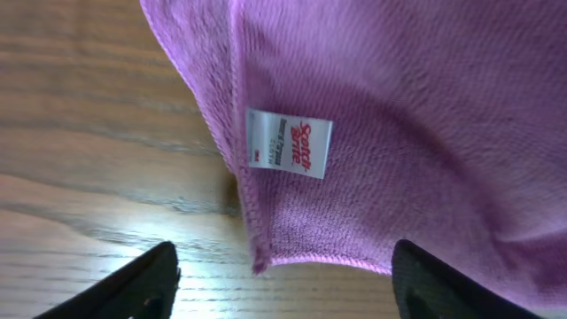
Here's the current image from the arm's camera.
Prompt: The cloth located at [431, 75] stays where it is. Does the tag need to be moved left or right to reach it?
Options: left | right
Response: right

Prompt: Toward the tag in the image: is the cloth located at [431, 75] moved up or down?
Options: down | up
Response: down

